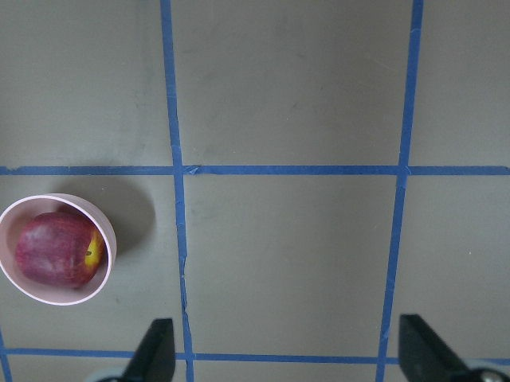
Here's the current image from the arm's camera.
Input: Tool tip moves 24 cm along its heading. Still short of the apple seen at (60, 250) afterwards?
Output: no
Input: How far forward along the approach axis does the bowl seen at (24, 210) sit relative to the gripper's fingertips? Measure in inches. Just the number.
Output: 8.7
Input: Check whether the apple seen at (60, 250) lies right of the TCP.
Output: no
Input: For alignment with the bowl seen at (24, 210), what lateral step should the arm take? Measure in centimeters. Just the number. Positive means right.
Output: -25.4
